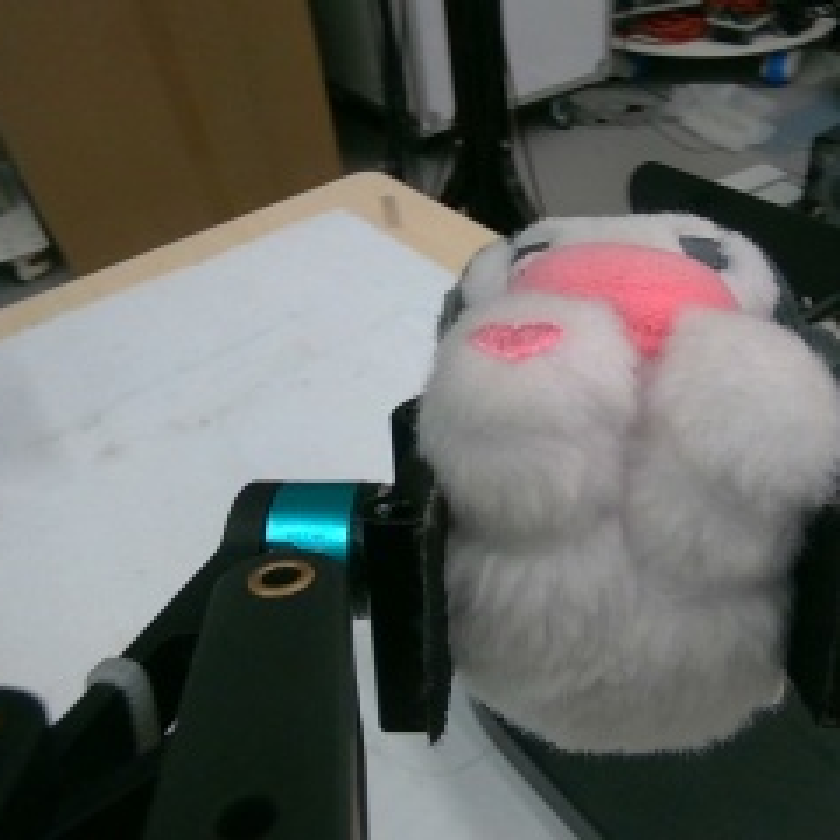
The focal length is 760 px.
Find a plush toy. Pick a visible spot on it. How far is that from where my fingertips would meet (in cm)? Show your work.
Where the fingertips would meet: pixel (581, 463), depth ≈ 11.2 cm
Plush toy: pixel (628, 474), depth ≈ 8.3 cm
Ahead = object depth - fingertip depth = 8.3 - 11.2 = -2.9 cm
Right of the fingertips ≈ 0.3 cm
Down from the fingertips ≈ -0.1 cm
Total distance = sqrt(ahead^2 + right^2 + down^2) = sqrt((-2.9)^2 + 0.3^2 + (-0.1)^2) = 2.9 cm
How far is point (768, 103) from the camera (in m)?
2.56
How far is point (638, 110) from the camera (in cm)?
258.2
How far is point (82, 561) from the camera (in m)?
0.39
